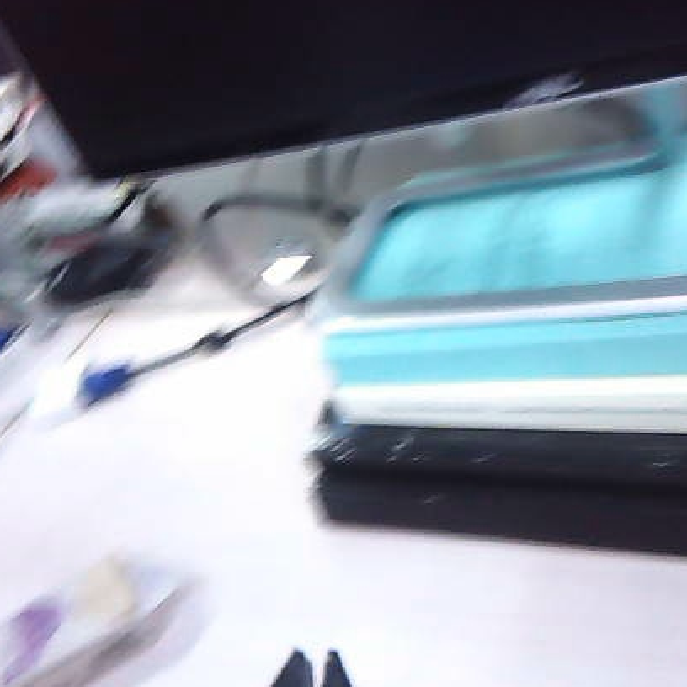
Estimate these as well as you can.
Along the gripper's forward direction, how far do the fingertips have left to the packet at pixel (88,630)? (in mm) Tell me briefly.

198 mm more.

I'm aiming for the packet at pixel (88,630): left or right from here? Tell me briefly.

Easy: left.

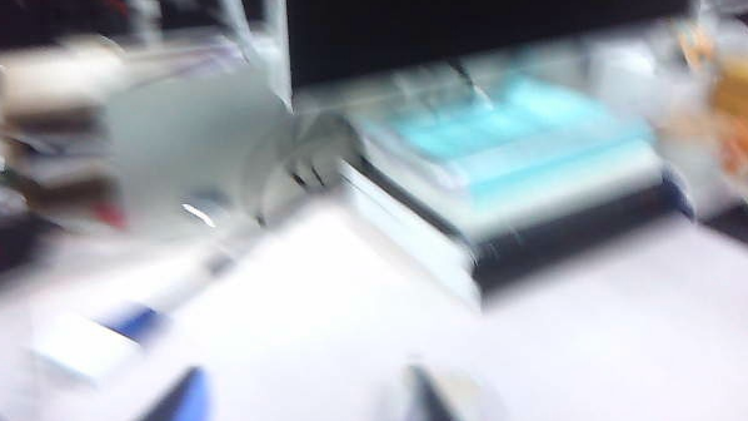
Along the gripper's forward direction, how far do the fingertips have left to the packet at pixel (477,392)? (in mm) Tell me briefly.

196 mm more.

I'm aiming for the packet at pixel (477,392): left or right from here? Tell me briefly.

Easy: right.

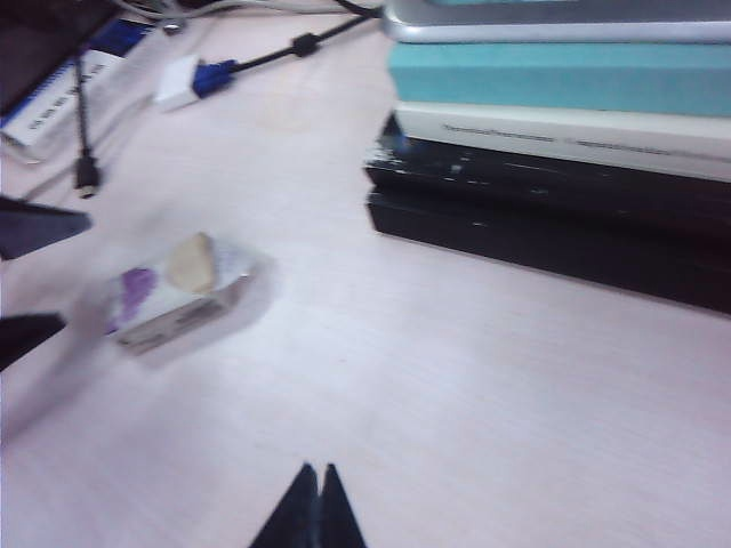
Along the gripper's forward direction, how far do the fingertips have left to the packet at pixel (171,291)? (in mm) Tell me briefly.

206 mm more.

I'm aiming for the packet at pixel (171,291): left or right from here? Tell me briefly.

Easy: left.

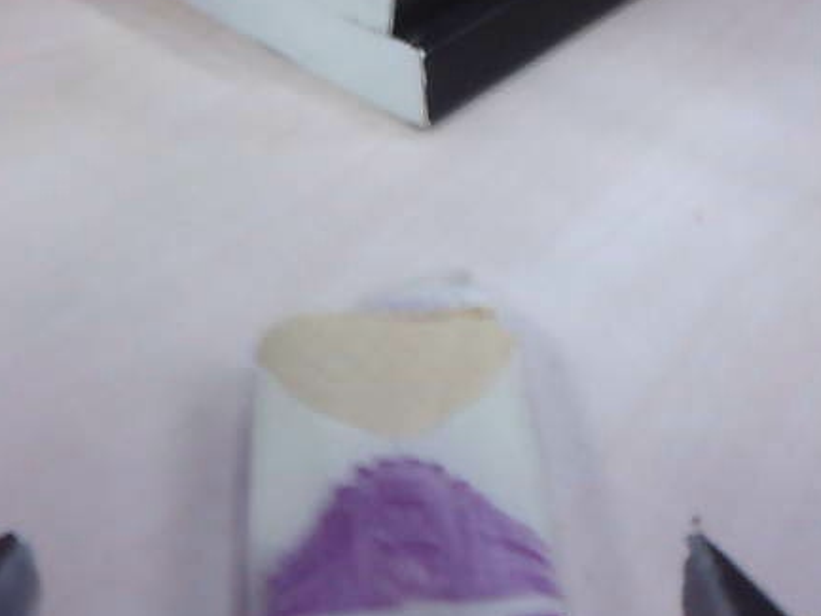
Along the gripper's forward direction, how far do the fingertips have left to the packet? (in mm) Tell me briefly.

35 mm more.

